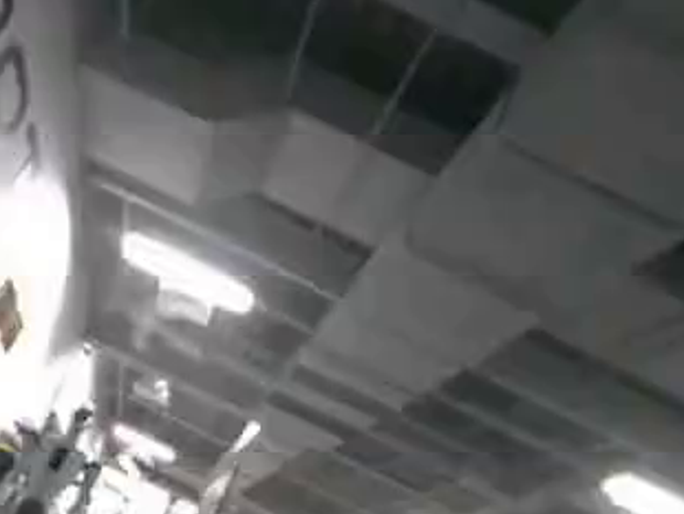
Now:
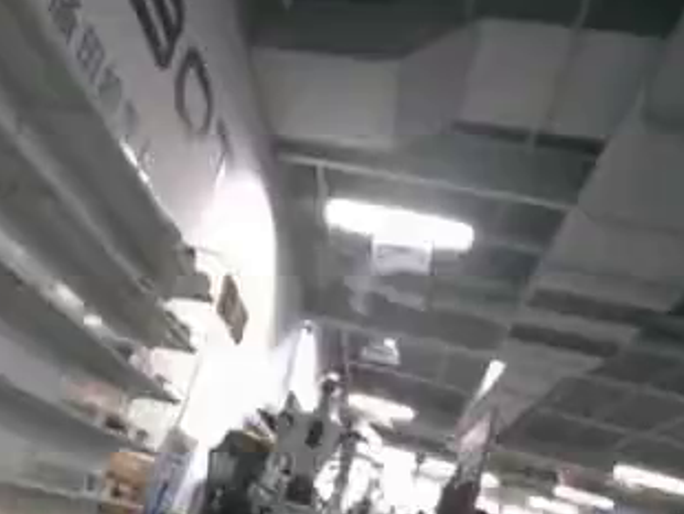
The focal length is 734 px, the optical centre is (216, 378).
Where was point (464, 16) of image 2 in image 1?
[279, 100]
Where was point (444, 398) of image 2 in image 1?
[204, 446]
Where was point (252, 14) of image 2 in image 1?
[88, 32]
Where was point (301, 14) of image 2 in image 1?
[134, 48]
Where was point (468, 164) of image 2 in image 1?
[260, 235]
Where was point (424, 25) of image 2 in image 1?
[244, 98]
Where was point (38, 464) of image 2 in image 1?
out of view
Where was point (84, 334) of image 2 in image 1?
out of view
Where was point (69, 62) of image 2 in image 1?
out of view
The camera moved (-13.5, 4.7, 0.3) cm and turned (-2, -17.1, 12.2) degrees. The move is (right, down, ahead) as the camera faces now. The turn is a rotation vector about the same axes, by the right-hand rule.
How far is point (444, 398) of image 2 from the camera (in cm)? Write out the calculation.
In image 1: (204, 446)
Lens distortion: small
Without the rotation = (204, 446) rotated by (2, 17.1, -12.2) degrees = (440, 400)
Shift in x = 440 - 444 = -4 px, too small to triangulate
Depth ≈ 897.5 cm
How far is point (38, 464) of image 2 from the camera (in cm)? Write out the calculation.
In image 1: out of view, so can't triangulate
Depth ≈ 344.7 cm
